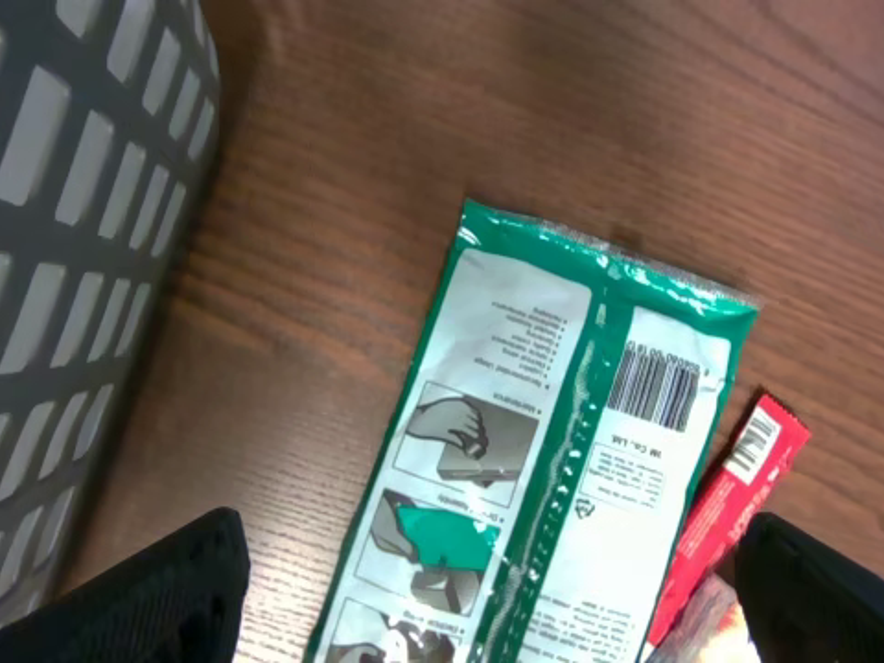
1. Which way should the gripper drift, left or right, to steer clear of the barcode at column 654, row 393?
left
2. Which side of the green packet at column 507, row 551, left or right in the image, would need padding to protect it from a sideways knock against the barcode?
right
3. If detections are sorted by top-left-origin y in descending order, which comes first, the green packet at column 507, row 551 or the barcode?
the green packet
